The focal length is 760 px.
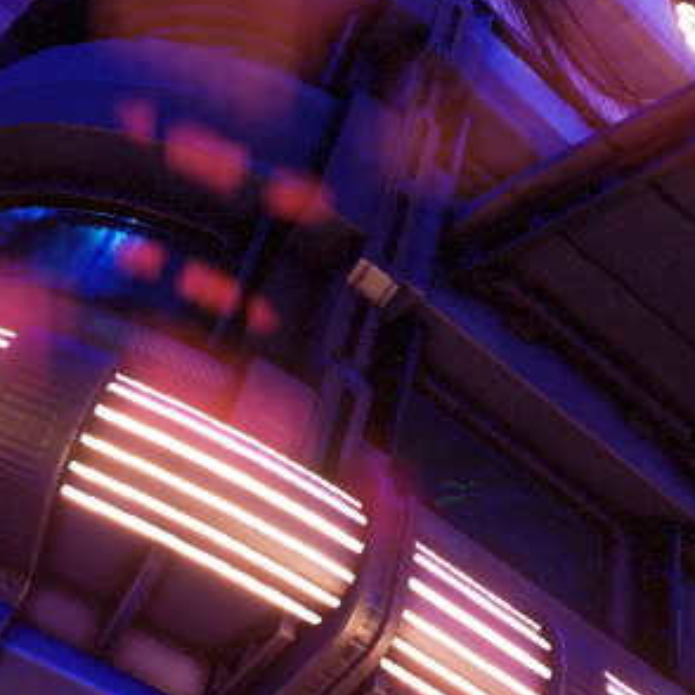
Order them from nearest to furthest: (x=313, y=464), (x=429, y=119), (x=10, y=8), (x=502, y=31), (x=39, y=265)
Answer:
(x=313, y=464) → (x=39, y=265) → (x=429, y=119) → (x=502, y=31) → (x=10, y=8)

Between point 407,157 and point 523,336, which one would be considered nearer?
point 407,157

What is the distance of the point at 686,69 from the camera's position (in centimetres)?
986

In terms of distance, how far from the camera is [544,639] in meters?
5.31

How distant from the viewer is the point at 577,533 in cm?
848

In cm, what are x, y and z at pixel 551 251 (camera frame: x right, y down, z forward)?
(175, -91, 713)

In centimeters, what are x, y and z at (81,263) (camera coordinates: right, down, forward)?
(-224, -71, 604)

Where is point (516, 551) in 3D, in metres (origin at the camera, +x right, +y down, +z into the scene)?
(1.46, 1.80, 7.76)

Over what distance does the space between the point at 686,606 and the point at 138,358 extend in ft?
21.3

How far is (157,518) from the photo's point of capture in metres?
3.99

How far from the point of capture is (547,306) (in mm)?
7515

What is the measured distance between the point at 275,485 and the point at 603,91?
694cm

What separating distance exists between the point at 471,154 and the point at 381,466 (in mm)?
4663

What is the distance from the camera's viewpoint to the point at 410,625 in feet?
15.0

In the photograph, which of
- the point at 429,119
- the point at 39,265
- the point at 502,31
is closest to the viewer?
the point at 39,265

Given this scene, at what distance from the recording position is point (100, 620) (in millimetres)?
4466

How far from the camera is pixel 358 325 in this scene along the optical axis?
19.8 feet

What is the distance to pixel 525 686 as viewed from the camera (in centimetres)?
502

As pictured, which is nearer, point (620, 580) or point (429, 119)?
point (429, 119)

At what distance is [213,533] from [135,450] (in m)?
0.58

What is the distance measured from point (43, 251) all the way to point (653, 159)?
4.95m

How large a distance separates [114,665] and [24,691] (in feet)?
1.77

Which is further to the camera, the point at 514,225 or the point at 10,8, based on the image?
the point at 10,8
